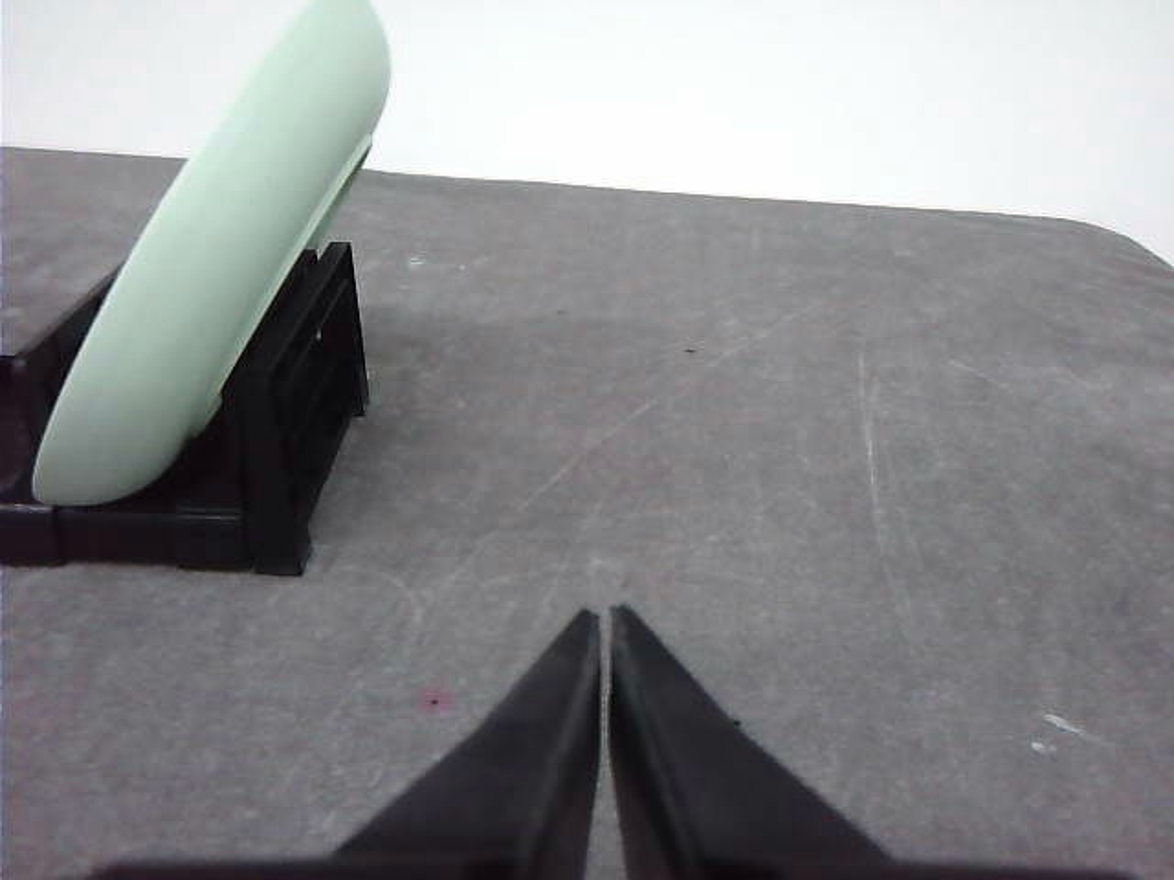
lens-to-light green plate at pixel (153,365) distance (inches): 8
